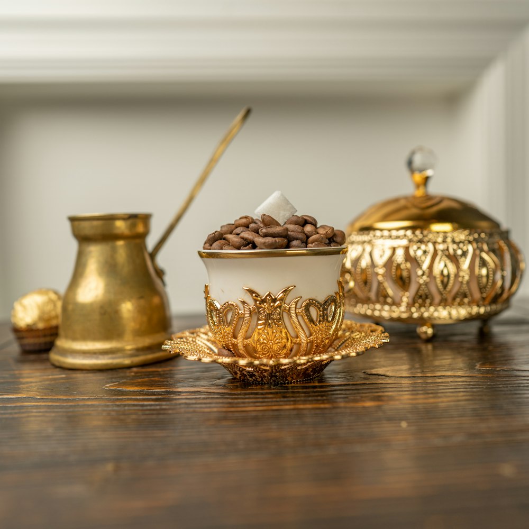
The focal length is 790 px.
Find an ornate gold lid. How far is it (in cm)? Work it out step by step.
Position in the image: (423, 206)
Endpoints: (353, 220), (498, 223)
Size in the image = √((498 - 353)² + (223 - 220)²) = 145 px
Actual size ≈ 8.1 cm
Distance = focal length × actual size / size in the image = 790 × 8.1 / 145 = 44.1 cm
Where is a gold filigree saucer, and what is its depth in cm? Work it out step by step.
Position in the image: (278, 366)
Endpoints: (164, 348), (388, 340)
Size in the image = √((388 - 164)² + (348 - 340)²) = 224 px
Actual size ≈ 10.1 cm
Distance = focal length × actual size / size in the image = 790 × 10.1 / 224 = 35.6 cm
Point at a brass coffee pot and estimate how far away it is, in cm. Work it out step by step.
Position in the image: (119, 287)
Endpoints: (81, 367), (246, 107)
Size in the image = √((246 - 81)² + (367 - 107)²) = 308 px
Actual size ≈ 15.6 cm
Distance = focal length × actual size / size in the image = 790 × 15.6 / 308 = 40.0 cm
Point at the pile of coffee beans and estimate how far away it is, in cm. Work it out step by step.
Position in the image: (274, 234)
Endpoints: (206, 237), (344, 233)
Size in the image = √((344 - 206)² + (237 - 233)²) = 138 px
Actual size ≈ 6.1 cm
Distance = focal length × actual size / size in the image = 790 × 6.1 / 138 = 34.9 cm
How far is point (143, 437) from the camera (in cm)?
30.4
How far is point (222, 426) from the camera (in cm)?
31.2
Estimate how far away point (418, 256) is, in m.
0.42
